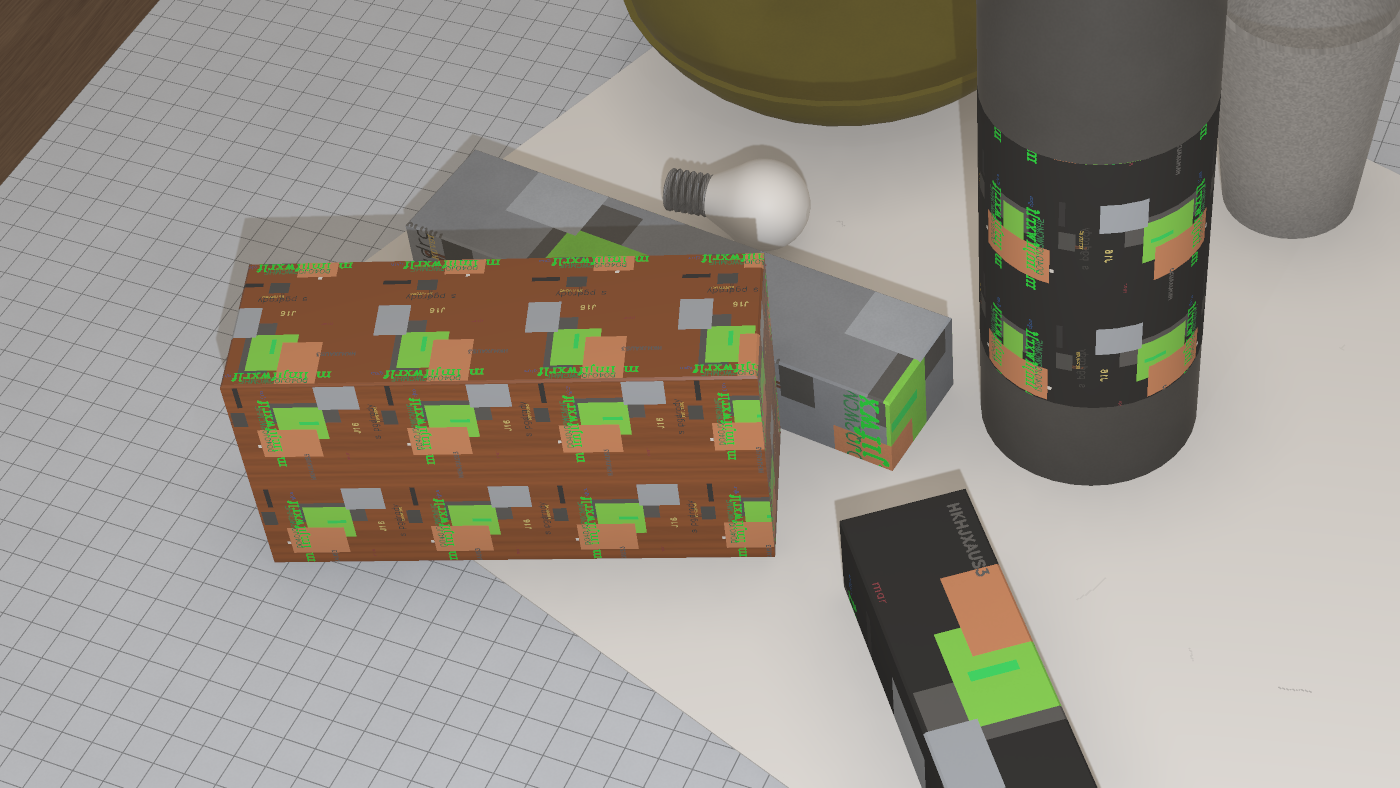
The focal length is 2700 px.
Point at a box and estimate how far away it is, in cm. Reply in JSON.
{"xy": [509, 408], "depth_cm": 87.4}
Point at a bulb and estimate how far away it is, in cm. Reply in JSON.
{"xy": [745, 201], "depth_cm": 100.1}
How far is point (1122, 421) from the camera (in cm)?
91.0
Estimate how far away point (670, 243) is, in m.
0.98
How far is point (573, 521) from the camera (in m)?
0.91
